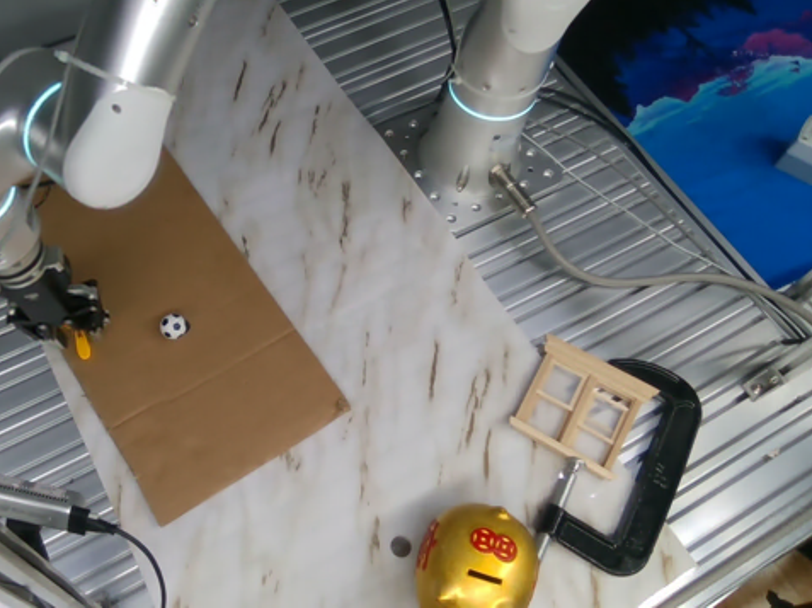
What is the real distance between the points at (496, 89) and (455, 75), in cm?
6.9
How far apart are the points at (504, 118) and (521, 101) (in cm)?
3.3
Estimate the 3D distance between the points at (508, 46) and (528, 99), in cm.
11.8
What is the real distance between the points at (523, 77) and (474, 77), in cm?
6.3
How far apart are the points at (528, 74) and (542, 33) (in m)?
0.07
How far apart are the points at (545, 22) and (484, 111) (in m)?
0.16
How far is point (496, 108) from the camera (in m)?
1.06
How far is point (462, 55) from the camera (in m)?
1.04
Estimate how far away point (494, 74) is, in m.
1.01
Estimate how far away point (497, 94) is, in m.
1.04
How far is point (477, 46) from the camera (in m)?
1.00
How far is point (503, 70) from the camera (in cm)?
99.9
